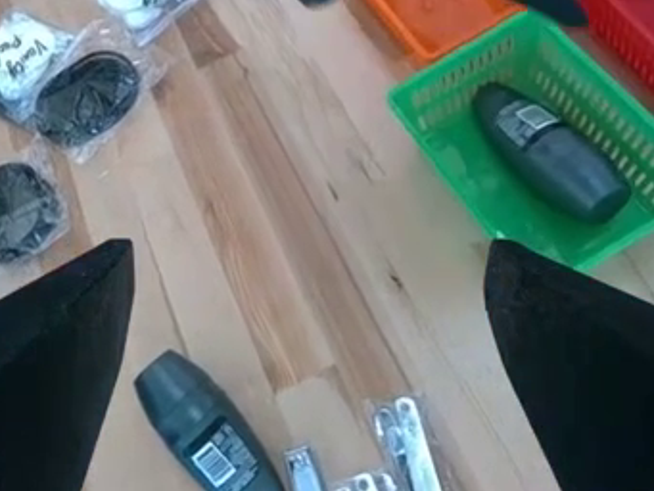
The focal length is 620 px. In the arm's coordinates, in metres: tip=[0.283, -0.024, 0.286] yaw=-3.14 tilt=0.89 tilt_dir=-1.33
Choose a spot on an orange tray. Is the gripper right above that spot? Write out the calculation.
Orange tray: at (436, 10)
Where the gripper would land: (411, 424)
Gap right in the picture ≈ 0.052 m
Gap up in the picture ≈ 0.295 m
Picture right, in the arm's axes = (cos(yaw), sin(yaw)) = (cos(-3.14), sin(-3.14)) = (-1.000, -0.002)
Picture up, in the arm's axes = (-sin(yaw), cos(yaw)) = (0.002, -1.000)
Move = gap right × picture right + gap up × picture up = 0.052 × (-1.000, -0.002) + 0.295 × (0.002, -1.000) = (-0.051, -0.295) m
Target = tip + move = (0.283, -0.024) + (-0.051, -0.295) = (0.232, -0.319) m
Distance to move = √((-0.051)² + (-0.295)²) = 0.299 m
Lined up (within 0.02 m)? 0.299 ≥ 0.02, so no
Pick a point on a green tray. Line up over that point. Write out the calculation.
Green tray: at (526, 54)
Where the gripper would land: (411, 424)
Gap right in the picture ≈ 0.102 m
Gap up in the picture ≈ 0.223 m
Picture right, in the arm's axes = (cos(yaw), sin(yaw)) = (cos(-3.14), sin(-3.14)) = (-1.000, -0.002)
Picture up, in the arm's axes = (-sin(yaw), cos(yaw)) = (0.002, -1.000)
Move = gap right × picture right + gap up × picture up = 0.102 × (-1.000, -0.002) + 0.223 × (0.002, -1.000) = (-0.102, -0.223) m
Target = tip + move = (0.283, -0.024) + (-0.102, -0.223) = (0.181, -0.247) m
Distance to move = √((-0.102)² + (-0.223)²) = 0.245 m
Already lined up (within 0.02 m)? 0.245 ≥ 0.02, so no
